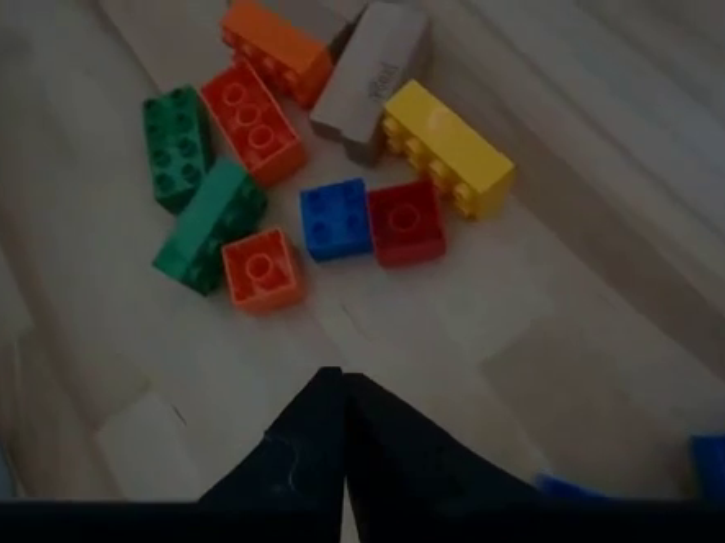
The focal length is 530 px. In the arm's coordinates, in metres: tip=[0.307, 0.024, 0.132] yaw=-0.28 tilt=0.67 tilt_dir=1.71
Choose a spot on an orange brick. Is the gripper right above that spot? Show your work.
Orange brick: pixel (264, 270)
Spot straight below the gripper: (417, 410)
Error right in the image ≈ -0.068 m
Error up in the image ≈ 0.068 m
Image right, in the arm's axes = (cos(yaw), sin(yaw)) = (cos(-0.28), sin(-0.28)) = (0.961, -0.276)
Image up, in the arm's axes = (-sin(yaw), cos(yaw)) = (0.276, 0.961)
Move = error right * image right + error up * image up = -0.068 * (0.961, -0.276) + 0.068 * (0.276, 0.961) = (-0.047, 0.084) m
Target = tip + move = (0.307, 0.024) + (-0.047, 0.084) = (0.260, 0.108) m
Length of the move = sqrt((-0.047)^2 + 0.084^2) = 0.096 m
Lined up (within 0.02 m)? 0.096 >= 0.02, so no
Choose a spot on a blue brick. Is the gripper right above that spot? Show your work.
Blue brick: pixel (336, 229)
Spot straight below the gripper: (417, 410)
Error right in the image ≈ -0.032 m
Error up in the image ≈ 0.085 m
Image right, in the arm's axes = (cos(yaw), sin(yaw)) = (cos(-0.28), sin(-0.28)) = (0.961, -0.276)
Image up, in the arm's axes = (-sin(yaw), cos(yaw)) = (0.276, 0.961)
Move = error right * image right + error up * image up = -0.032 * (0.961, -0.276) + 0.085 * (0.276, 0.961) = (-0.007, 0.091) m
Target = tip + move = (0.307, 0.024) + (-0.007, 0.091) = (0.300, 0.115) m
Length of the move = sqrt((-0.007)^2 + 0.091^2) = 0.091 m
Lined up (within 0.02 m)? 0.091 >= 0.02, so no
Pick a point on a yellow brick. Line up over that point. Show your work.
Yellow brick: pixel (431, 136)
Spot straight below the gripper: (417, 410)
Error right in the image ≈ 0.015 m
Error up in the image ≈ 0.120 m
Image right, in the arm's axes = (cos(yaw), sin(yaw)) = (cos(-0.28), sin(-0.28)) = (0.961, -0.276)
Image up, in the arm's axes = (-sin(yaw), cos(yaw)) = (0.276, 0.961)
Move = error right * image right + error up * image up = 0.015 * (0.961, -0.276) + 0.120 * (0.276, 0.961) = (0.048, 0.111) m
Target = tip + move = (0.307, 0.024) + (0.048, 0.111) = (0.355, 0.135) m
Length of the move = sqrt(0.048^2 + 0.111^2) = 0.121 m
Already lined up (within 0.02 m)? 0.121 >= 0.02, so no
